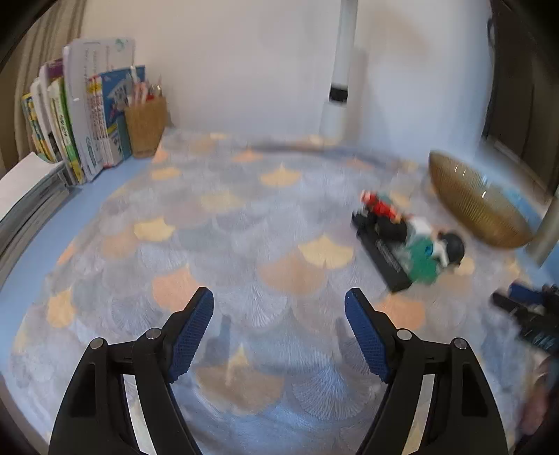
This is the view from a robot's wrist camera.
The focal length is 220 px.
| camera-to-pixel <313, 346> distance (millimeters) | 136 |
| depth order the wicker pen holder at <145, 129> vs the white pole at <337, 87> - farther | wicker pen holder |
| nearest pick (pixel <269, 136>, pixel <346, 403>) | pixel <346, 403> |
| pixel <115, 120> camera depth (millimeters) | 296 |
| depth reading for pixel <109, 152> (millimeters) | 318 |
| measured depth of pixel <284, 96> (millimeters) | 372 |
